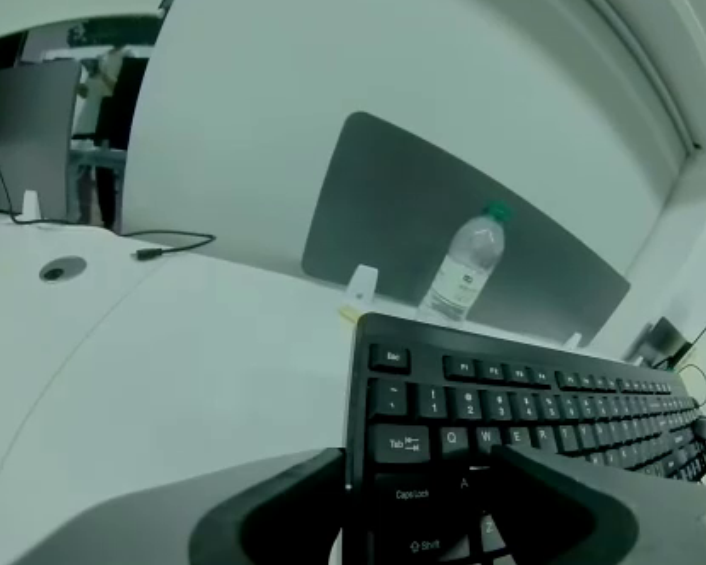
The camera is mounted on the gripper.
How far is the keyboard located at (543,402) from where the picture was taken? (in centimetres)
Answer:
10.2 cm
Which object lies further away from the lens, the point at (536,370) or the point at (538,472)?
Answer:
the point at (536,370)
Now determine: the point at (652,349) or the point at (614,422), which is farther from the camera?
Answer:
the point at (652,349)
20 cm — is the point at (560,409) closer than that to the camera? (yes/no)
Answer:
yes
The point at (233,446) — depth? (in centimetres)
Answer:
16.5 cm
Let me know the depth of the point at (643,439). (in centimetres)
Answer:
8.4 cm
